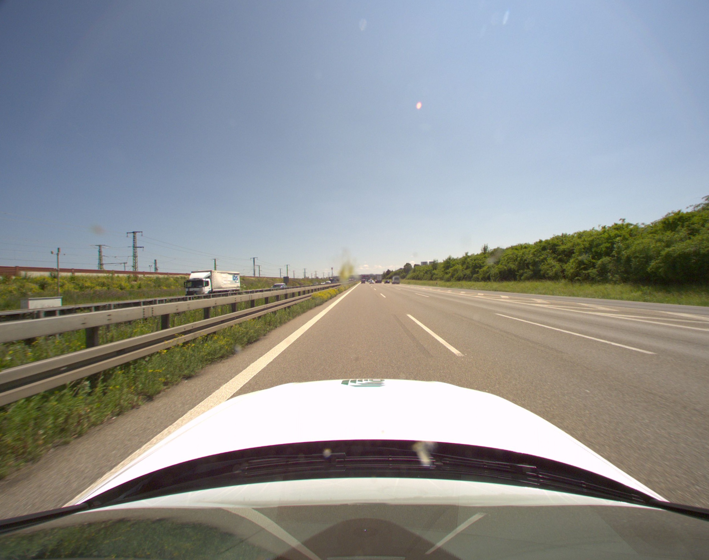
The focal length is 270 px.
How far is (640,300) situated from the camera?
15.9 metres

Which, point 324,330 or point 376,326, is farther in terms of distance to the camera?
point 376,326

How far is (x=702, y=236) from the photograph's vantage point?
679 inches

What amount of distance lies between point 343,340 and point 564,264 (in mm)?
33776

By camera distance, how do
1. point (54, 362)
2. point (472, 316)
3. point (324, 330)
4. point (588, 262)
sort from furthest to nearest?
point (588, 262) > point (472, 316) > point (324, 330) > point (54, 362)

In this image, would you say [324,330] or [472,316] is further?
[472,316]

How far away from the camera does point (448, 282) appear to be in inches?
2290

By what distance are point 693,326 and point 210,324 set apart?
13.0m

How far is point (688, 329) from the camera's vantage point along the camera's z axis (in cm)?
734

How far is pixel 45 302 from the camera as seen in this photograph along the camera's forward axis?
1973 cm

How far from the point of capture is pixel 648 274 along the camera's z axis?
67.2ft

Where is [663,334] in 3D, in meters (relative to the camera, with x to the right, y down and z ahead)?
(7.68, 1.39, 6.70)

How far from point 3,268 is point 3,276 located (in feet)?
2.28

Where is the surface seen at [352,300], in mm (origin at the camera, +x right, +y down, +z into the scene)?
(-508, 1592, 19537)

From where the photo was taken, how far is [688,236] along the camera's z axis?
1836 cm

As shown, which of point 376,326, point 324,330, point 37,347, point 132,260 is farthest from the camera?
point 132,260

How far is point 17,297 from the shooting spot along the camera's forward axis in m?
21.9

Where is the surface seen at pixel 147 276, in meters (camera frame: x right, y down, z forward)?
(-32.59, -0.33, 40.83)

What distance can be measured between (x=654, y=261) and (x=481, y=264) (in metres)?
32.4

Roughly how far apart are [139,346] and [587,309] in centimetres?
1600

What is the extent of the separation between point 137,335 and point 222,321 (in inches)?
68.1

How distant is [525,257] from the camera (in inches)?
1434
